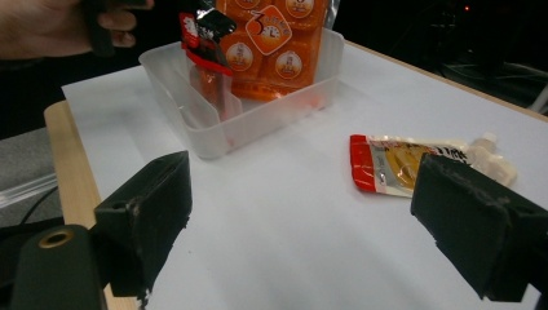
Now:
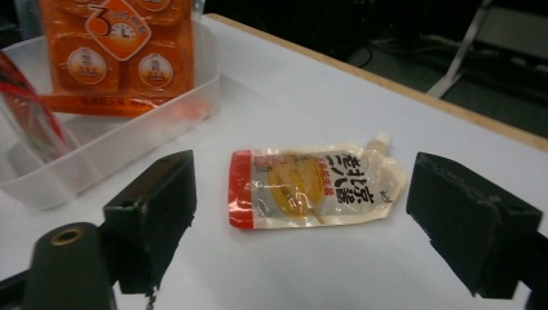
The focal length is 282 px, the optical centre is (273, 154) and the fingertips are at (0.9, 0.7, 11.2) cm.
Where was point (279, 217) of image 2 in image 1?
[397, 187]
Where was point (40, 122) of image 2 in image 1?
[222, 91]
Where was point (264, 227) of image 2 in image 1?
[385, 193]
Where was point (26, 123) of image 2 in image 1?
[210, 91]
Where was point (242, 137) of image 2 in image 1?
[354, 126]
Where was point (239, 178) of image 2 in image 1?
[361, 154]
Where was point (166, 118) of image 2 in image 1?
[294, 103]
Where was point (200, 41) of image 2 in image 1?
[326, 45]
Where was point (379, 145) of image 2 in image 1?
[486, 143]
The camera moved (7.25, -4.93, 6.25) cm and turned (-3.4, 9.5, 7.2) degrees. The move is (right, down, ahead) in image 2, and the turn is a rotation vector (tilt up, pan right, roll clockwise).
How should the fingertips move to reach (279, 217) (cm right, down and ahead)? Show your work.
Match in image 1: (397, 187)
Lens distortion: small
Without the rotation = (397, 187) rotated by (3.4, -9.5, -7.2) degrees = (346, 157)
Parallax in x = 346 - 279 = 67 px
Pixels from centre = 346 - 273 = 73 px
Depth = (focal length * move right - pixels from centre * move ahead) / parallax = (282 * 7.25 - 73 * 6.25) / 67 = (2044.5 - 456.25) / 67 = 1588.25 / 67 = 23.7 cm
Right of the camera = (x - centre x) * depth / focal length = (279 - 273) * 23.7 / 282 = 0.5 cm
Down from the camera = (y - centre y) * depth / focal length = (217 - 154) * 23.7 / 282 = 5.3 cm
From the fingertips = (right, down, depth) - fingertips = (0.5, 5.3, 23.7) - (0.9, 0.7, 11.2) = (-0.4, 4.6, 12.5) cm
Is that point where the fingertips would close? no
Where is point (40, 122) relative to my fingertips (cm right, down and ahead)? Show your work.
Match in image 1: (222, 91)
Lens distortion: small
Without the rotation = (222, 91) rotated by (3.4, -9.5, -7.2) degrees = (161, 80)
Parallax in x = 161 - 40 = 121 px
Pixels from centre = 161 - 273 = -112 px
Depth = (focal length * move right - pixels from centre * move ahead) / parallax = (282 * 7.25 - (-112) * 6.25) / 121 = (2044.5 - (-700)) / 121 = 2744.5 / 121 = 22.7 cm
Right of the camera ≈ -19.0 cm
Down from the camera ≈ -2.6 cm
From the fingertips = (right, down, depth) - fingertips = (-19.0, -2.6, 22.7) - (0.9, 0.7, 11.2) = (-19.9, -3.3, 11.5) cm
Is that point where the fingertips would close? no
